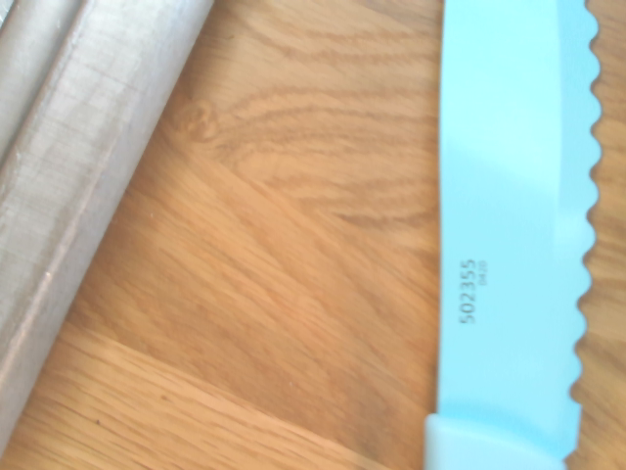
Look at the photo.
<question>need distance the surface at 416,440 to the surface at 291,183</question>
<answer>It comes to 6.9 cm.</answer>
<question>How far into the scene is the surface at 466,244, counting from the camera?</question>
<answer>That's 14.1 cm.</answer>
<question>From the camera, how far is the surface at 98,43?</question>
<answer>I'd estimate 13.1 cm.</answer>
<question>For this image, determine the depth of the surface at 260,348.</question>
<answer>Maybe 14.5 cm.</answer>
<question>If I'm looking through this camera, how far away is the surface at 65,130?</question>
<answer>It's roughly 13.0 cm from the lens.</answer>
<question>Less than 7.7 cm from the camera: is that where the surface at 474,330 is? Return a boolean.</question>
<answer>False</answer>
